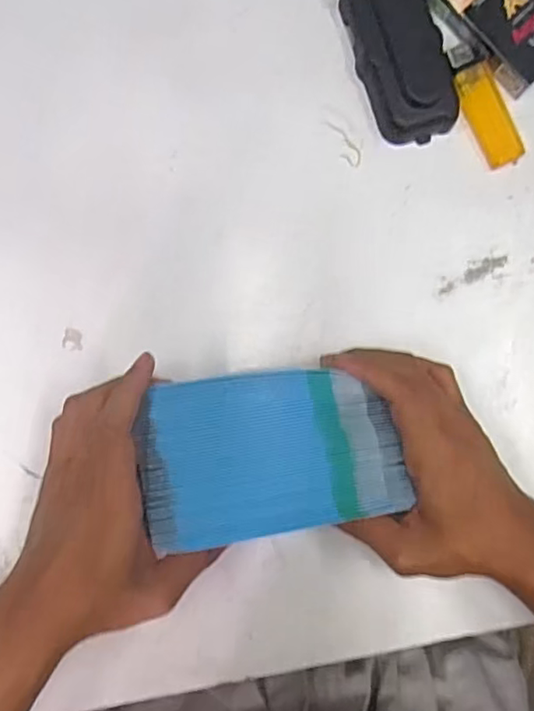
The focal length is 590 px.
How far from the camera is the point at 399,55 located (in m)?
0.376

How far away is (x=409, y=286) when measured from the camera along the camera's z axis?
15.28 inches

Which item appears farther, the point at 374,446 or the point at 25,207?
the point at 25,207

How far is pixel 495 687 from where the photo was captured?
16.02 inches

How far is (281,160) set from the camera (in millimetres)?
390

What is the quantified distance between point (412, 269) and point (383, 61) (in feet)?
0.421

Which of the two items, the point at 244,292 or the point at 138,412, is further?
the point at 244,292

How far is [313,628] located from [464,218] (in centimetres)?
28.2

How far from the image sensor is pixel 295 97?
392 mm

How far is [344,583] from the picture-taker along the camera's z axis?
373 millimetres

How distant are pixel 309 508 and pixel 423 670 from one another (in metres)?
0.170

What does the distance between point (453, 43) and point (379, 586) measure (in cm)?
34.9

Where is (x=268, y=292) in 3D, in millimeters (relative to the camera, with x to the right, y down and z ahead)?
(1, -40, 384)

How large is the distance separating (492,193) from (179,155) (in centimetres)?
20.6

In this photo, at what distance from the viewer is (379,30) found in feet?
1.239

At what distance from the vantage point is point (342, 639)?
0.370 meters

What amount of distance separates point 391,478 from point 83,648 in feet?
0.720

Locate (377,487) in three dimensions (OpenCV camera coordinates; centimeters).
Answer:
(6.1, 7.2, 32.2)

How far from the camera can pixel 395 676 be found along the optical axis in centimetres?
38.7

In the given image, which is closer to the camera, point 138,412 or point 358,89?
point 138,412

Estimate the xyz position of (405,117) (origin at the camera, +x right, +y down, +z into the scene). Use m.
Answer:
(0.087, -0.149, 0.381)
